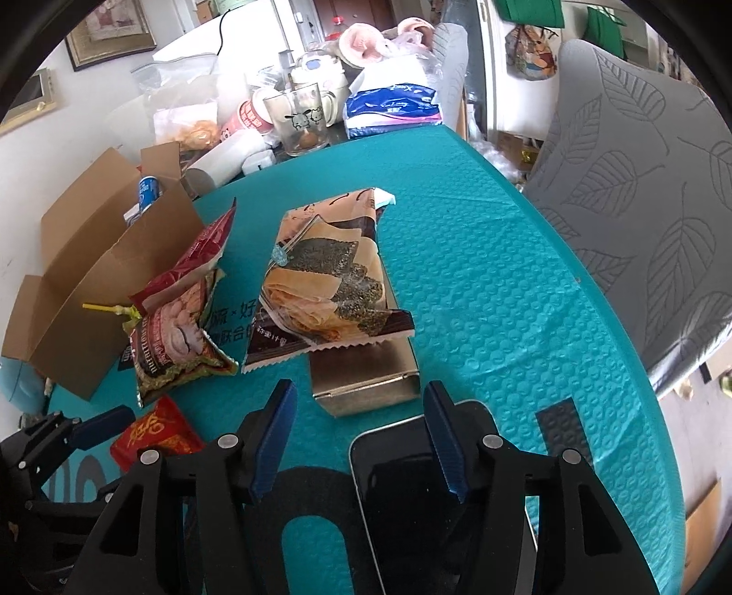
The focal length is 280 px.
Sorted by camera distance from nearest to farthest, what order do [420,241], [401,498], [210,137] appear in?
[401,498] < [420,241] < [210,137]

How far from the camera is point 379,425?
133 millimetres

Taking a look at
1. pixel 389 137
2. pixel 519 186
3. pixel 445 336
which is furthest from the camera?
pixel 519 186

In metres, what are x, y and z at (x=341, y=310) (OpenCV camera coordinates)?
(-0.007, -0.001, 0.101)

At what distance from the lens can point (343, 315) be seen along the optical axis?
3.93 inches

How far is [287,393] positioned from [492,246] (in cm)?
16.7

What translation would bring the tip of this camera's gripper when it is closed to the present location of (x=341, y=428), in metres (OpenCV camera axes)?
(-0.011, 0.023, 0.007)

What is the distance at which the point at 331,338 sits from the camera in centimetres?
10.1

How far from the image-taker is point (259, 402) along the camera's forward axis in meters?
0.153

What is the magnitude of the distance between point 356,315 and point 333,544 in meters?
0.110

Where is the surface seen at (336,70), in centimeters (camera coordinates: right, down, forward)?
(-4.2, -43.2, 36.4)

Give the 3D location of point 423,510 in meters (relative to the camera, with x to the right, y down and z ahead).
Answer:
(0.027, 0.087, 0.099)

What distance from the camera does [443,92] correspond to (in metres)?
0.340

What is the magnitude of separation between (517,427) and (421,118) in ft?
1.357

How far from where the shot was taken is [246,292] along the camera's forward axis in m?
0.211

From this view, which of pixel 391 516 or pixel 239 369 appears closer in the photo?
pixel 391 516

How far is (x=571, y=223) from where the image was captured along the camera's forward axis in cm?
30.3

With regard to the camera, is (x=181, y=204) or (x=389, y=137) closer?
(x=181, y=204)

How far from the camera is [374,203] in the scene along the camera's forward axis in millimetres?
133

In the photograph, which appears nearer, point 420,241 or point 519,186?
point 420,241

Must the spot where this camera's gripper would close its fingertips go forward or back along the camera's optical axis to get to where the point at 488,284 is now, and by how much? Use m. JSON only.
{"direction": "forward", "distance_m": 0.038}

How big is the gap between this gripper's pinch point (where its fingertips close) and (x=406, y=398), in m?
0.021

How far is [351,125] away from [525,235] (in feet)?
1.019

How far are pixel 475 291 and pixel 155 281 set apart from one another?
0.711ft

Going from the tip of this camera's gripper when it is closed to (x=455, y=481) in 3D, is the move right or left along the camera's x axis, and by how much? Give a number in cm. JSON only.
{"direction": "right", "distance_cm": 2.6}

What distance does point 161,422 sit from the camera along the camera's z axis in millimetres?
126
